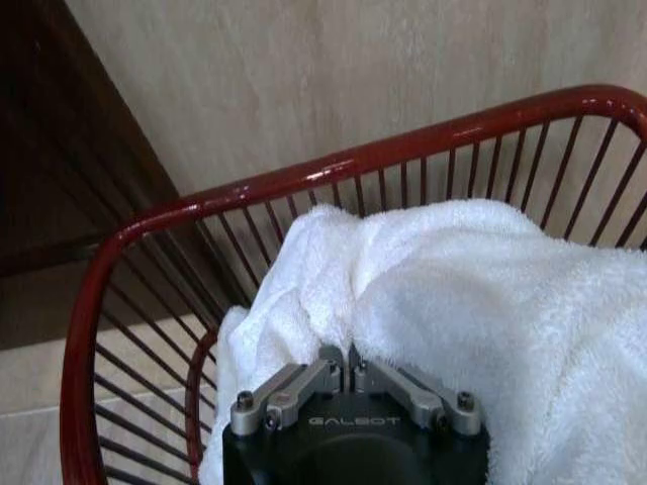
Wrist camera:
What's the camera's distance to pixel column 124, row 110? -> 12.4 inches
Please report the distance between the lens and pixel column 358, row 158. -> 10.0 inches
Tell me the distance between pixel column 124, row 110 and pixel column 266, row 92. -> 5.6 inches
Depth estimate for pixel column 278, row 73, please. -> 11.8 inches
